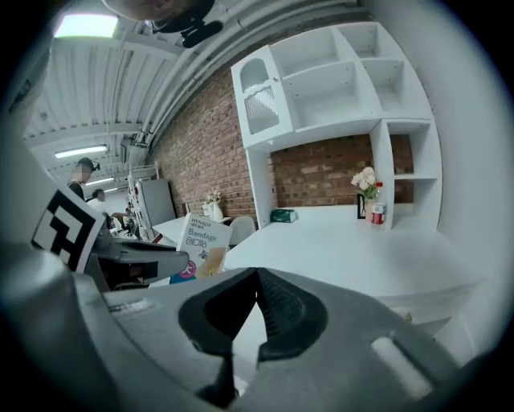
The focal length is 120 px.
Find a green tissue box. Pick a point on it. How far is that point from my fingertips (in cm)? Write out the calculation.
Where the fingertips would meet: at (250, 263), depth ~ 10.7 cm
Green tissue box: at (281, 215), depth ~ 83.5 cm
Forward = object depth - fingertip depth = 83.5 - 10.7 = 72.8 cm
Right of the fingertips ~ 17.3 cm
Down from the fingertips ~ 1.1 cm
Distance = sqrt(forward**2 + right**2 + down**2) = sqrt(72.8**2 + 17.3**2 + 1.1**2) = 74.8 cm
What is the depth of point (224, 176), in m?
1.276
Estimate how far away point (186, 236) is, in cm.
17.2
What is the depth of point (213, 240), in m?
0.206
